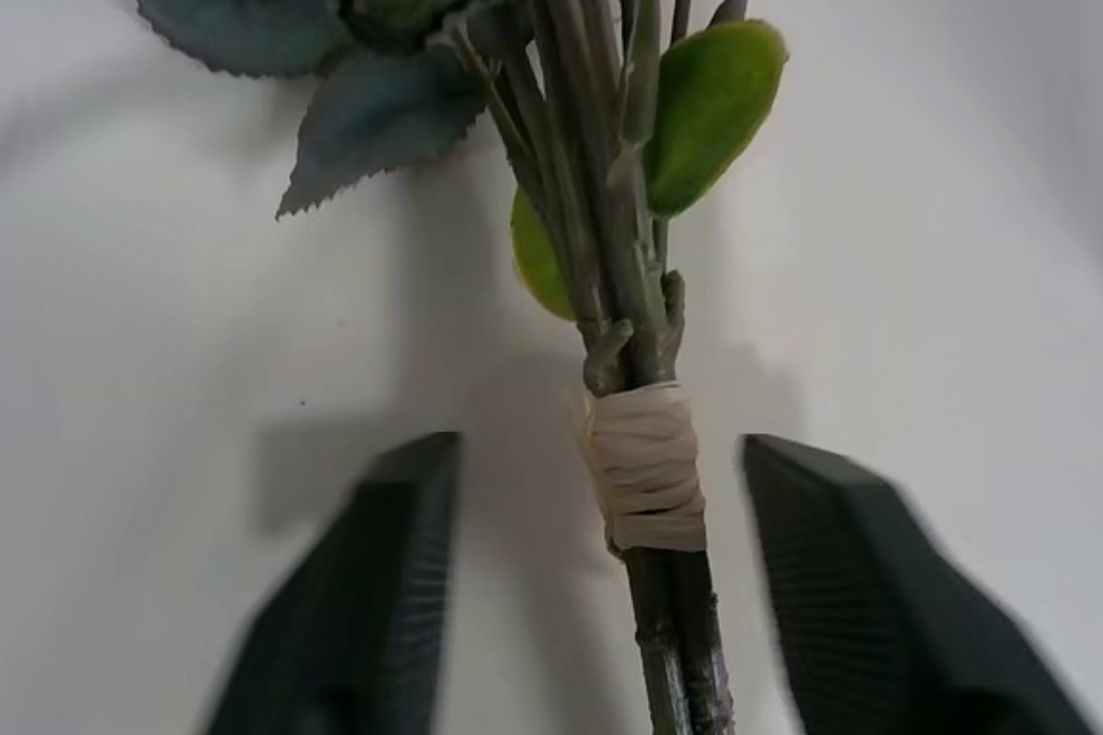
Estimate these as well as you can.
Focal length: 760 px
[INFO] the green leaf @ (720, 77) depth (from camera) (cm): 9.6
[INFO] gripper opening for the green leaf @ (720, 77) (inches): 0.5
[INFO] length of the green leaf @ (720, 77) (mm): 25
